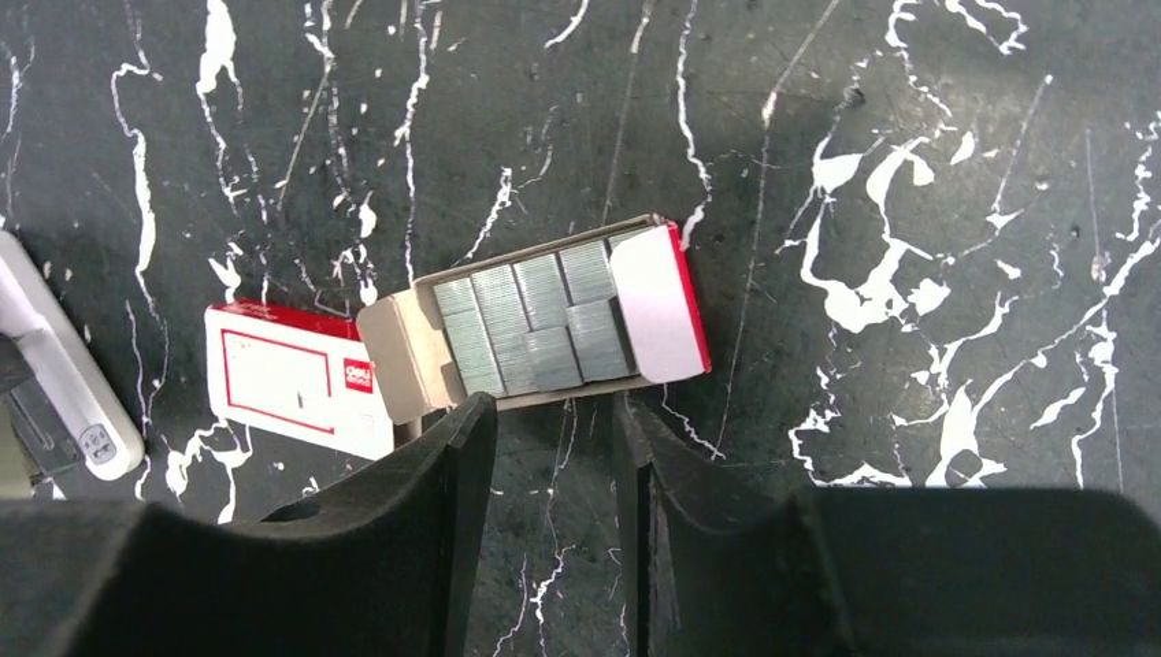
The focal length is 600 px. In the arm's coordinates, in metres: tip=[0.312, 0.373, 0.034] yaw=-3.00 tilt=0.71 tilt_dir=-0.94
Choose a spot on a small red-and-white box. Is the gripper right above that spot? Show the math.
Small red-and-white box: pixel (288, 363)
Going straight down, the gripper lands at: (558, 397)
Offset right in the picture ~ -0.083 m
Offset up in the picture ~ 0.003 m
Picture right, in the arm's axes = (cos(yaw), sin(yaw)) = (cos(-3.00), sin(-3.00)) = (-0.990, -0.141)
Picture up, in the arm's axes = (-sin(yaw), cos(yaw)) = (0.141, -0.990)
Move = offset right * picture right + offset up * picture up = -0.083 * (-0.990, -0.141) + 0.003 * (0.141, -0.990) = (0.083, 0.009) m
Target = tip + move = (0.312, 0.373) + (0.083, 0.009) = (0.395, 0.382) m
Distance to move = sqrt(0.083**2 + 0.009**2) = 0.083 m
Lined up (within 0.02 m)? 0.083 >= 0.02, so no
